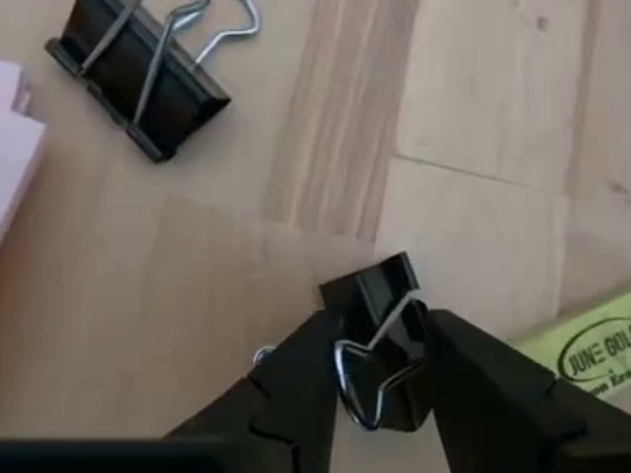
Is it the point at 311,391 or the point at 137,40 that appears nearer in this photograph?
the point at 311,391

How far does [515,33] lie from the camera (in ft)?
0.44

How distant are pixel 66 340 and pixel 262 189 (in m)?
0.05

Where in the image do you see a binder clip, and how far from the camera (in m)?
[378,337], 0.113 m

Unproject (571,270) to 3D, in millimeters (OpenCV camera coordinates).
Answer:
(63, 8, 129)

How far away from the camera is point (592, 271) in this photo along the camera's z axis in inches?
5.12

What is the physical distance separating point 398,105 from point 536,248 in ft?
0.16

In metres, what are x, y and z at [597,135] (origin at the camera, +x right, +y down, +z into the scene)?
(0.072, -0.026, 0.134)

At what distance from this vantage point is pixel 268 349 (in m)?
0.12

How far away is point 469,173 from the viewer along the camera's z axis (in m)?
0.13

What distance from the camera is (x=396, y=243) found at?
0.12 metres

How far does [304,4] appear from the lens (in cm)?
12.7

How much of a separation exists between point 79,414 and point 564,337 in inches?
4.35

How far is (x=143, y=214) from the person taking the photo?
117mm

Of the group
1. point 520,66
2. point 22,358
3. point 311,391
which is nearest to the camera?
point 311,391

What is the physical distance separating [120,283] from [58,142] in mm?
33

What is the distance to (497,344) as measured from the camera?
0.277ft

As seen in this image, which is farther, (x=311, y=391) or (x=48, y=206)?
(x=48, y=206)
